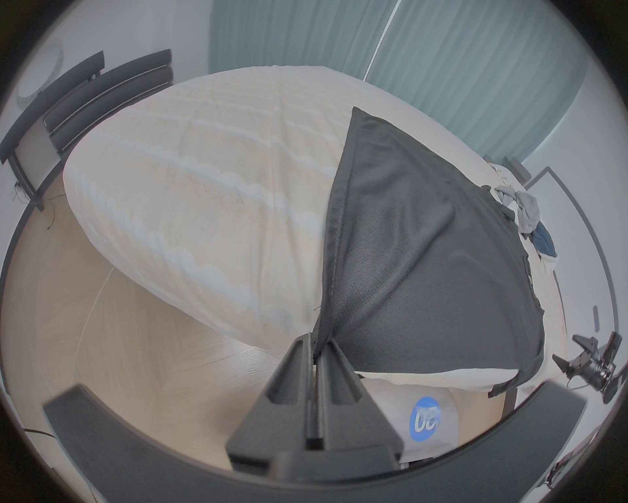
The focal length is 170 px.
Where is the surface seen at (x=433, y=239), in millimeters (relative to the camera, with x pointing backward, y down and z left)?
(-155, -12, -126)

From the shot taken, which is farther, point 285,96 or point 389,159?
point 285,96

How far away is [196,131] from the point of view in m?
0.154

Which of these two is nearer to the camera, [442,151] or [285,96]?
[285,96]

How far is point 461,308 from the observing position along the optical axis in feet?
0.433

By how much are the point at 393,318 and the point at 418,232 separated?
0.293 ft

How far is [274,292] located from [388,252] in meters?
0.097

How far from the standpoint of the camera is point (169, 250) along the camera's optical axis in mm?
104

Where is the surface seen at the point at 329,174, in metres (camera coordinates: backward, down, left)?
(-0.167, -0.079, -0.017)

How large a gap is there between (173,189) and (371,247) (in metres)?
0.177

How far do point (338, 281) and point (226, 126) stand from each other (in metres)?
0.225

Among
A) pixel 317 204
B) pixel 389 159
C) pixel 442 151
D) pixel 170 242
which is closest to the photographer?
pixel 170 242

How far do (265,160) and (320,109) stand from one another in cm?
21.1

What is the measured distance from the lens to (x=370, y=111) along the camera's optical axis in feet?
1.122

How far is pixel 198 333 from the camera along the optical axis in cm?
40.0

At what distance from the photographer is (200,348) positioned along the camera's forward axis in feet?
1.262

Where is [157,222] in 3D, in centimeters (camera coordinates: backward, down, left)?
(-10.5, -2.3, 12.5)

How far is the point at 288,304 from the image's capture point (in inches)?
4.19

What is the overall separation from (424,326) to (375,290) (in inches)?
2.23

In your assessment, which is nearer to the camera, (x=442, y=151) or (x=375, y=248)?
(x=375, y=248)

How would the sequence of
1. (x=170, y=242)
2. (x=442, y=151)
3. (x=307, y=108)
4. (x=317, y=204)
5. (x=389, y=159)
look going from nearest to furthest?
(x=170, y=242) → (x=317, y=204) → (x=389, y=159) → (x=307, y=108) → (x=442, y=151)

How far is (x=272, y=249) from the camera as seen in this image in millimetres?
117

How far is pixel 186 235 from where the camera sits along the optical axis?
4.22 inches
